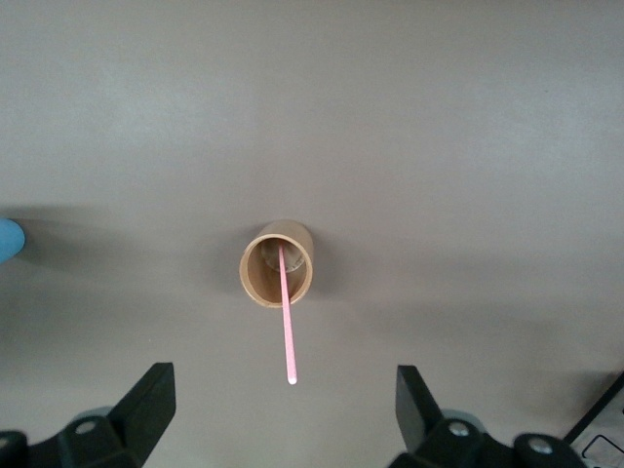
Compute the depth of the spot at 137,403 in camera coordinates.
(a) 0.119 m
(b) 0.056 m
a
depth from camera for the chopstick located at 286,316
(a) 0.389 m
(b) 0.757 m
a
Tell which is farther away: the spot at 281,291 or the spot at 426,373.
(a) the spot at 281,291
(b) the spot at 426,373
b
If I'm looking through this camera, how far away is the spot at 464,40?
(a) 0.253 m
(b) 0.883 m
(c) 1.651 m
(d) 0.472 m
d
Say the depth of the spot at 15,129.
(a) 0.264 m
(b) 0.502 m
b
How far away from the viewer does the spot at 64,299 sit?
(a) 1.116 m
(b) 0.780 m
(c) 0.382 m
(d) 0.546 m
d
